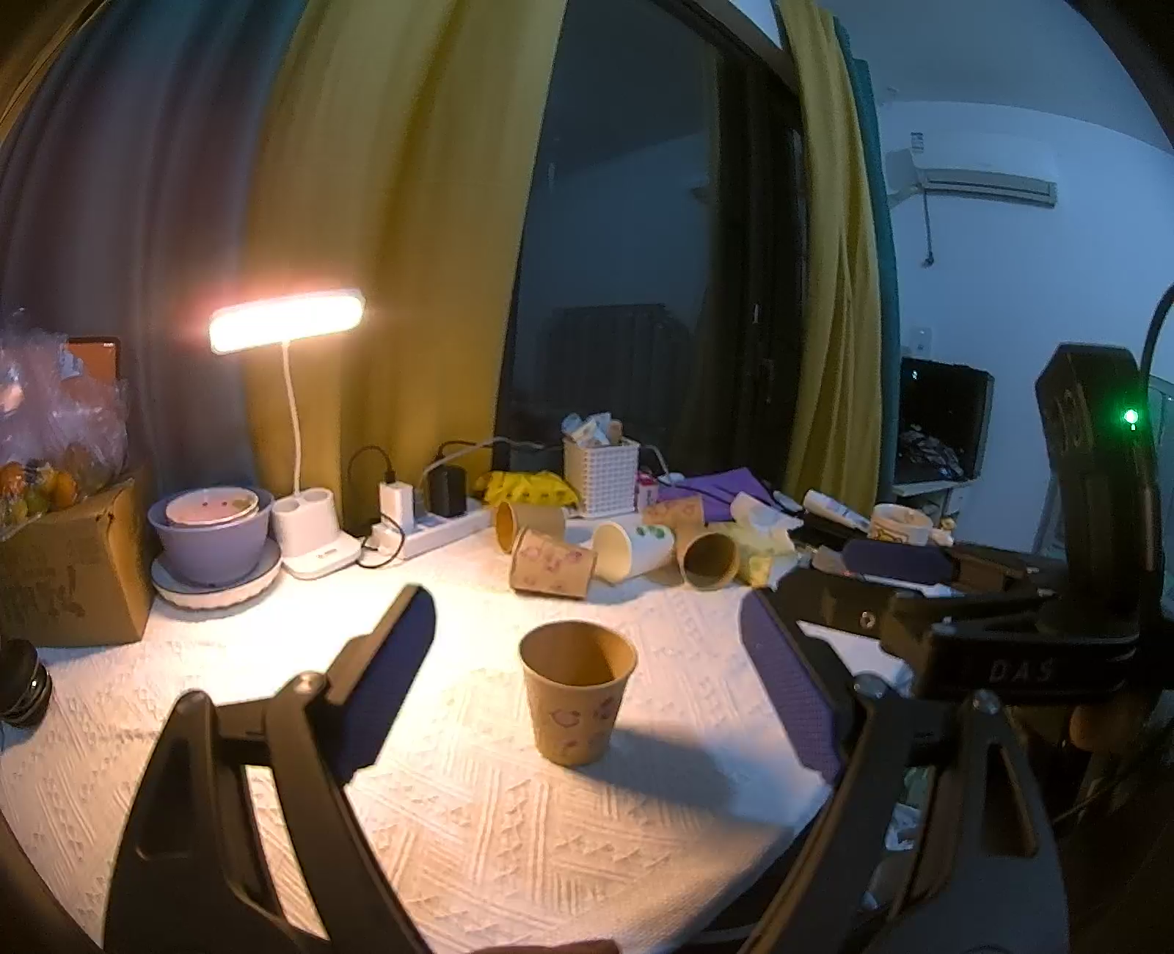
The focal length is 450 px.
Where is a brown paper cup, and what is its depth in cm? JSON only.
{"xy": [577, 664], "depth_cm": 29.4}
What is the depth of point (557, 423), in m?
0.89
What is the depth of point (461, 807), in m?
0.21
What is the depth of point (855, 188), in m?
0.96
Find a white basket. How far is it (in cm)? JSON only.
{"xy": [601, 475], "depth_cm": 69.7}
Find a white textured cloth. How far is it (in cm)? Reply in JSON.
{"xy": [495, 846], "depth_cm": 18.6}
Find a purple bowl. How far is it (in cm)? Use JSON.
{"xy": [218, 555], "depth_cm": 34.4}
